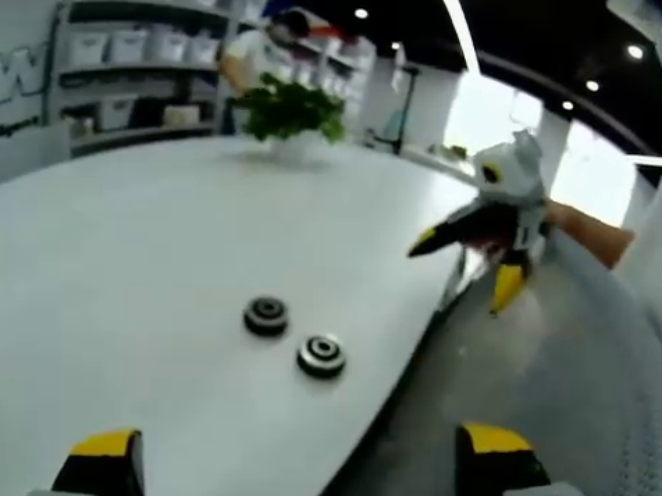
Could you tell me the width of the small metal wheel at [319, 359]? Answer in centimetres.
4.2
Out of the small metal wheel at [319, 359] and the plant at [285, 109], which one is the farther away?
plant
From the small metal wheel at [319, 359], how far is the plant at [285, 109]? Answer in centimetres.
78.9
